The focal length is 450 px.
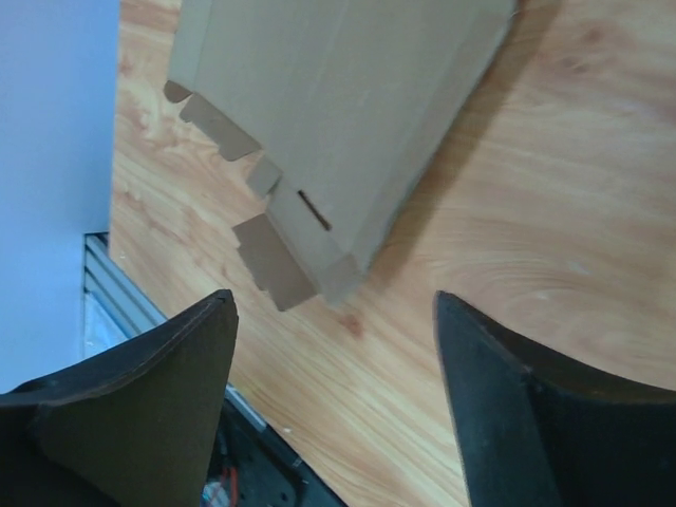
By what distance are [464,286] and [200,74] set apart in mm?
241

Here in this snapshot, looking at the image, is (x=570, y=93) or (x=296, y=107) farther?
(x=296, y=107)

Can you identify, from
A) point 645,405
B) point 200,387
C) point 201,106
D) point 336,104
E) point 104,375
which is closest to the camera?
point 645,405

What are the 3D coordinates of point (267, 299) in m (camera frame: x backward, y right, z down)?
(-0.316, -0.049, 0.032)

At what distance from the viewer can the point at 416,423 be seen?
0.239 meters

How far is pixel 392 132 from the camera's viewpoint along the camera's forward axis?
0.742 ft

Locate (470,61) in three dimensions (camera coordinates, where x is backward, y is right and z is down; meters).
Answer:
(-0.194, 0.057, -0.083)

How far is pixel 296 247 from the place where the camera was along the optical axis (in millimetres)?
280

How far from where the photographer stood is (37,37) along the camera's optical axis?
1.382ft

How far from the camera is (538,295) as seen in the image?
0.615 feet

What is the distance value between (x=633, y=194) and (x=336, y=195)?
144mm

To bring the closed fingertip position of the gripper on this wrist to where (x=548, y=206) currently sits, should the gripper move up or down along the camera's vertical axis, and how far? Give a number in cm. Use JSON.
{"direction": "up", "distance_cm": 3.6}

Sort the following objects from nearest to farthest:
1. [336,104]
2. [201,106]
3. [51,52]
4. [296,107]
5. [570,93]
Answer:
[570,93], [336,104], [296,107], [201,106], [51,52]

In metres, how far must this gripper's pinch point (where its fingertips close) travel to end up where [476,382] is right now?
0.060

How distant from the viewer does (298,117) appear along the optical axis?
27.0cm

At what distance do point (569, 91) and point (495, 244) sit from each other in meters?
0.066

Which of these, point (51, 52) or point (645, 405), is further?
point (51, 52)

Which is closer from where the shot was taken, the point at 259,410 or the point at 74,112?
the point at 259,410

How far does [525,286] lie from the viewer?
0.191 metres

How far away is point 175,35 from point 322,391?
0.280 metres

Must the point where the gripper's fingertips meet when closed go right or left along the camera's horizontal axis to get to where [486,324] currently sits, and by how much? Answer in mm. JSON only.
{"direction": "right", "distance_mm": 42}

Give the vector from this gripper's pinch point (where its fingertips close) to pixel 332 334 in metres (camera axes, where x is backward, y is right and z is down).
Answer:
(-0.126, 0.002, 0.032)

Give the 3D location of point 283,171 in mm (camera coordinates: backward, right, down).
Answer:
(-284, -34, -51)

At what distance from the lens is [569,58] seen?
6.59 inches

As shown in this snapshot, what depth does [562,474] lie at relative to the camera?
2.54 inches

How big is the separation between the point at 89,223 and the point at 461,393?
0.538 metres

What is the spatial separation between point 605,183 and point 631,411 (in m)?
0.141
